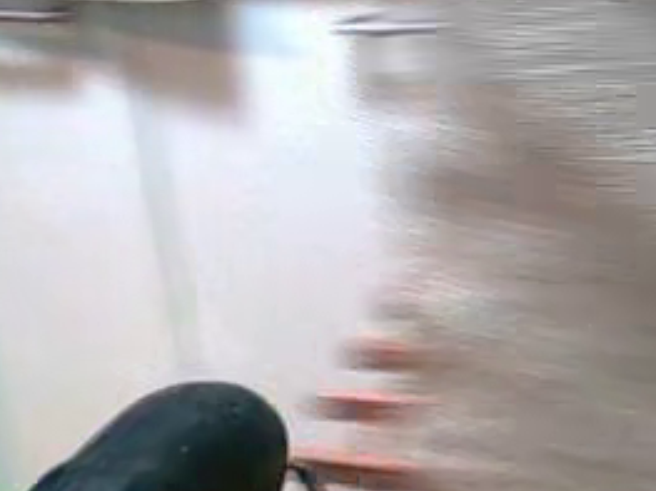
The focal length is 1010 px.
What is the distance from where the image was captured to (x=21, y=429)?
1067 millimetres

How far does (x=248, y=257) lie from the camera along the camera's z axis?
34.62 inches

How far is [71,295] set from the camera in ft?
3.173

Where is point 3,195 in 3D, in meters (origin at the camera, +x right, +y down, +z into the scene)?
(-0.275, -0.040, 0.953)

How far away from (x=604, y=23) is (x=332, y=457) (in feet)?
0.768

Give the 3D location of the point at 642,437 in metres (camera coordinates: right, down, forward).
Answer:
(0.084, 0.051, 0.259)

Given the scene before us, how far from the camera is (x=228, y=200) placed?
0.866 m

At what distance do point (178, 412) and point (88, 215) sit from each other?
0.861m

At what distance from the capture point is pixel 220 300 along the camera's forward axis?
90.7cm

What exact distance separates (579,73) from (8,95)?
758 millimetres

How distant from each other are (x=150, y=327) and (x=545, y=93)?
751 mm

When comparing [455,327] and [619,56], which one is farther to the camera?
[455,327]

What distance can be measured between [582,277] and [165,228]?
2.237ft

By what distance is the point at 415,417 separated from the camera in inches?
11.59

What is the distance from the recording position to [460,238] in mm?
263

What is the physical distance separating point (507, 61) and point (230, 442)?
16.7cm

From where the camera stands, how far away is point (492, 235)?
0.257 metres

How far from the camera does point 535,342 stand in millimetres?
263

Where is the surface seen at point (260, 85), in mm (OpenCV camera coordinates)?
(-48, -120, 815)
